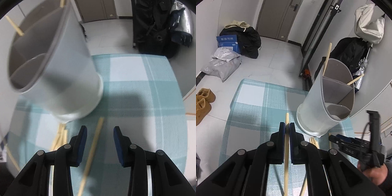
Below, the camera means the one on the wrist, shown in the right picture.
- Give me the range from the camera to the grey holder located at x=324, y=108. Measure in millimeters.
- About 163 millimeters
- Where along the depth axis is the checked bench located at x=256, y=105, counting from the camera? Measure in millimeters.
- About 237 millimeters
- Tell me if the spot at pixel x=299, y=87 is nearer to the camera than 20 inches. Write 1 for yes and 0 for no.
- 0
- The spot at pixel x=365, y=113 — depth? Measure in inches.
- About 17.2 inches
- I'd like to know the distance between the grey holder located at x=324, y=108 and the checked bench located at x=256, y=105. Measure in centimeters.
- About 17.3 centimeters
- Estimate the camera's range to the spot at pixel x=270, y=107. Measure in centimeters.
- About 25.2 centimeters
